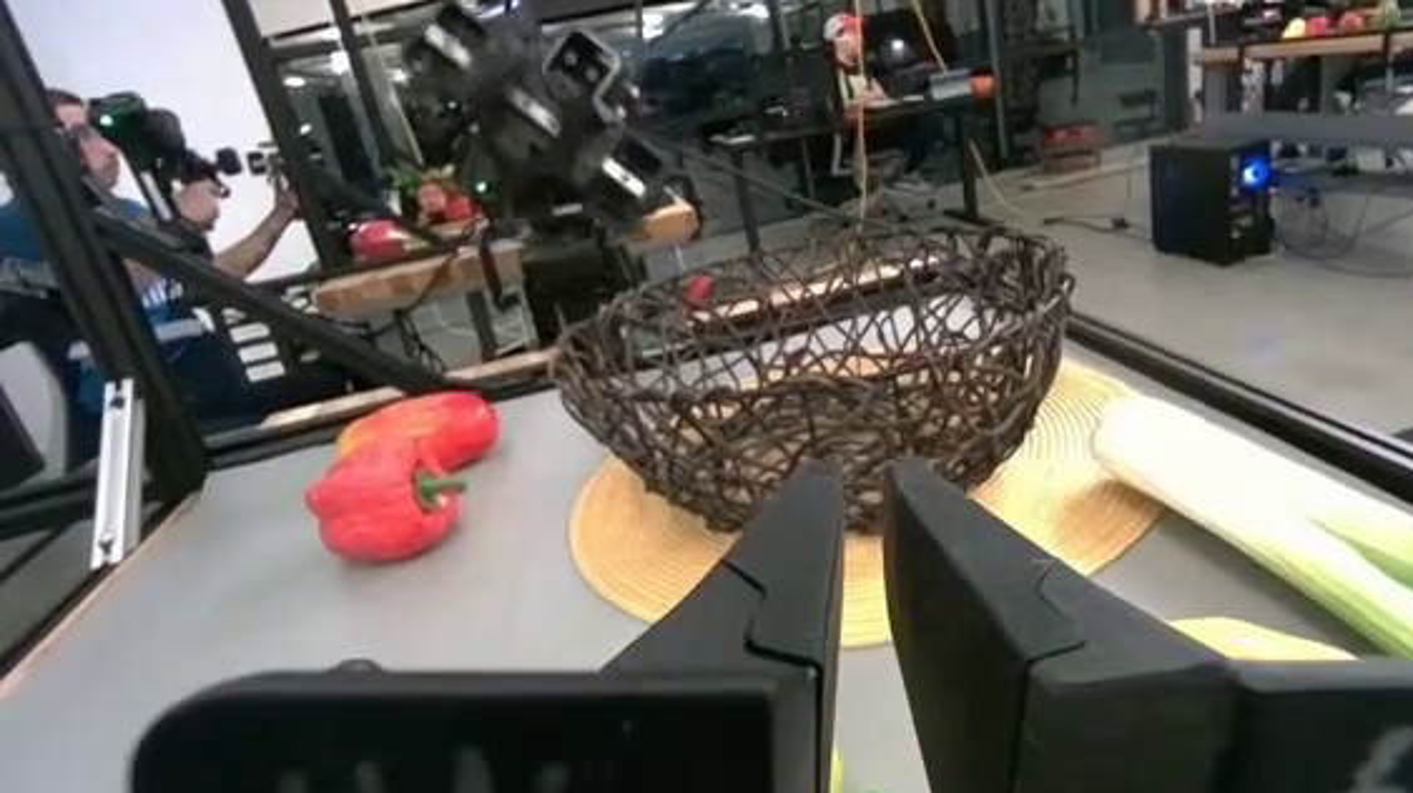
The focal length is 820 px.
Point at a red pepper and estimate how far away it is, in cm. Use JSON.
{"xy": [382, 503], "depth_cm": 48.7}
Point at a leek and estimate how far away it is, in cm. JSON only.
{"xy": [1246, 493], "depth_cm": 36.2}
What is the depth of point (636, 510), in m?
0.509
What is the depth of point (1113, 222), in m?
4.134
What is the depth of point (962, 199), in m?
4.830
